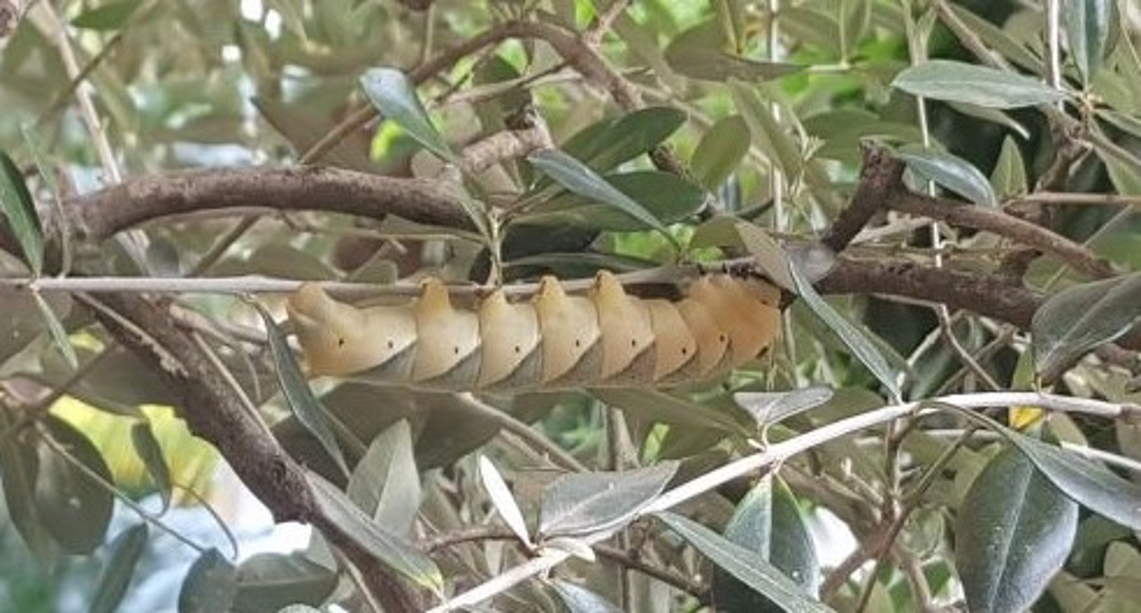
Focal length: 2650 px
[request] How far does the camera sit from the spot at (277, 472)?
[reply] 0.663 metres
[request] What depth does the camera see the spot at (1018, 488) at?
[reply] 0.596 metres
[request] Give an estimate of the distance between the narrow olive leaf seen at (974, 84) and the spot at (447, 198).
[reply] 0.147 metres
[request] How far does the camera sit from the narrow olive leaf seen at (974, 84)?
[reply] 0.639 metres
[request] What depth would a depth sensor at the camera report for the spot at (447, 198)?
[reply] 0.702 metres
[request] What's the depth of the spot at (505, 321) in this frame?
[reply] 0.658 metres
[request] How far from the spot at (1018, 488) is the spot at (277, 472)?
[reply] 0.187 metres
